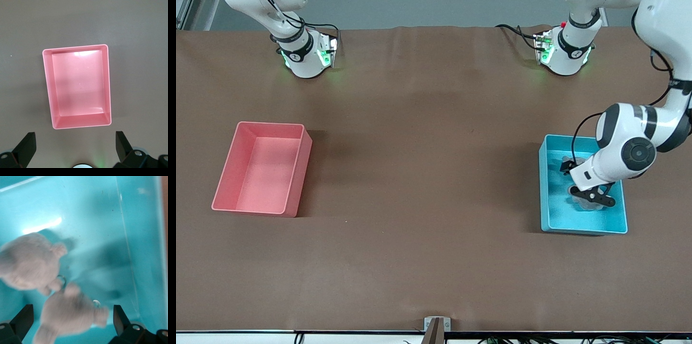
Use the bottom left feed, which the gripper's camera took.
(1) Compute the left/right, up/down and forward/back components of the move to the blue container at (108,228), in the hand frame. Use a full sentence.
Solution: From the current fingertip position, the blue container at (108,228) is reached by moving 5.5 centimeters right, 11.1 centimeters up and 7.0 centimeters forward.
